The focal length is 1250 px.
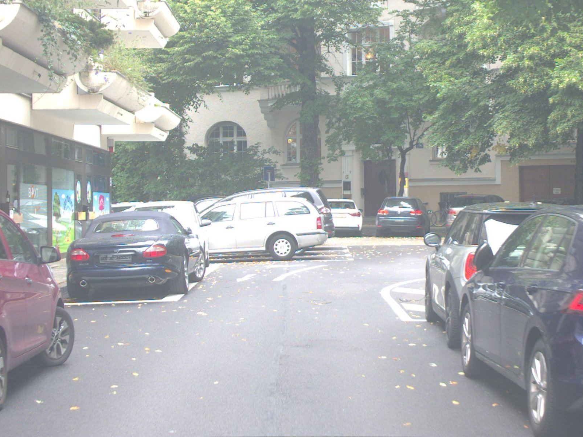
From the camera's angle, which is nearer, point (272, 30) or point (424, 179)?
point (272, 30)

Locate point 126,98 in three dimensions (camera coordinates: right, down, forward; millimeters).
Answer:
(-3515, -2542, 26610)

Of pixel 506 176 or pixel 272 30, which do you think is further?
pixel 506 176

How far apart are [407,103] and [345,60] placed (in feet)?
37.4

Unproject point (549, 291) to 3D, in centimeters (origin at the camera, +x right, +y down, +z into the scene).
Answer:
(163, 46, 788)

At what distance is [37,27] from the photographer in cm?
1722

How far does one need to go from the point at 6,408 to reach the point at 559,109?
114 ft

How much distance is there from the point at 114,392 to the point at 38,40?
9.28 m

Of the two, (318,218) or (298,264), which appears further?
(318,218)

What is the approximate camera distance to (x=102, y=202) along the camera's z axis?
108ft

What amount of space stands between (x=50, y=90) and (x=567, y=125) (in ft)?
72.4

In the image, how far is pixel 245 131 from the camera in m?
59.7

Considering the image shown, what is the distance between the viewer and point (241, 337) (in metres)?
13.2

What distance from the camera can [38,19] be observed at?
56.0ft

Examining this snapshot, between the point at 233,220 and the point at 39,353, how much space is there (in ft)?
61.6

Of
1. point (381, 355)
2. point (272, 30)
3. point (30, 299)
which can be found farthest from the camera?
point (272, 30)

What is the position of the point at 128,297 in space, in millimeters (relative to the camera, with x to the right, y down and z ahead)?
(-2464, 1190, 18954)

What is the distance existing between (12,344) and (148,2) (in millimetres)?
25845

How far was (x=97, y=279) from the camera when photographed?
59.5 ft

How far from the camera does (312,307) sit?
16.4 metres

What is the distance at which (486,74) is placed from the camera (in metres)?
45.6

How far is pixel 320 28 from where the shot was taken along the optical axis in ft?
161

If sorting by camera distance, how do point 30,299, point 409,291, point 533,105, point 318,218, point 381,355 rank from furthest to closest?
point 533,105 → point 318,218 → point 409,291 → point 381,355 → point 30,299
